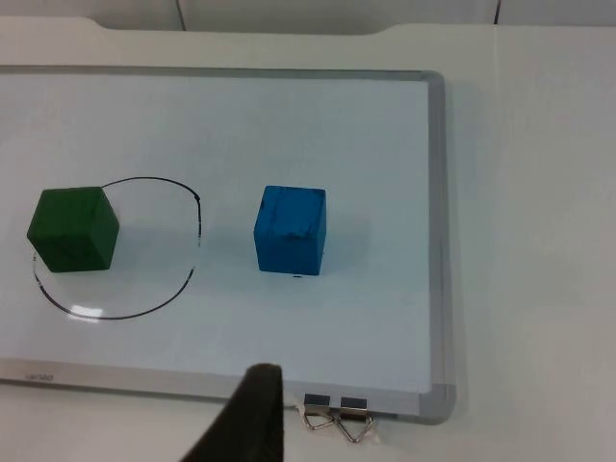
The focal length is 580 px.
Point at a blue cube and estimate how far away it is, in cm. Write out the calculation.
Pixel: (291, 229)
Opposite edges: (286, 273), (293, 186)
Apparent size = √((293 - 286)² + (273 - 186)²) = 87 px
Real size ≈ 6.8 cm
Distance from the camera = focal length × real size / apparent size = 580 × 6.8 / 87 = 45.3 cm
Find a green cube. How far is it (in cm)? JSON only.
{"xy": [73, 229], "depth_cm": 44.4}
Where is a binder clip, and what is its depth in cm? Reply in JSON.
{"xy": [341, 417], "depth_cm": 39.2}
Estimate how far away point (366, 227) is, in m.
0.492
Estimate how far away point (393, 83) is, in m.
0.616
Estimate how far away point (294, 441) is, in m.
0.385
